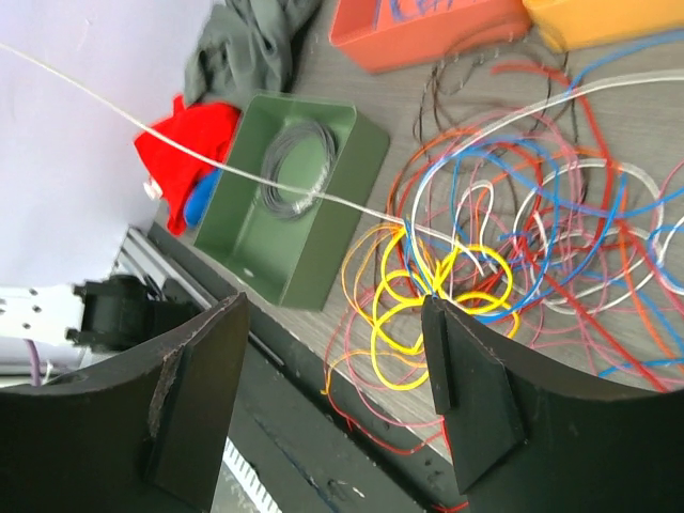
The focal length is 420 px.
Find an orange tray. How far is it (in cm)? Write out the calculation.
Position in the image: (383, 34)
Endpoints: (330, 36), (518, 36)
Size in the image = 518 − 330 = 188 px
Real size ≈ 18.0 cm
Depth = focal length × real size ÷ size in the image = 420 × 18.0 ÷ 188 = 40.2 cm
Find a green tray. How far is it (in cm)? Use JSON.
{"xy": [281, 250], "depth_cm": 48.4}
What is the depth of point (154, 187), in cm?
61.9
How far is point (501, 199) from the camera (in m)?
0.327
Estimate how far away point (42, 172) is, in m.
0.648
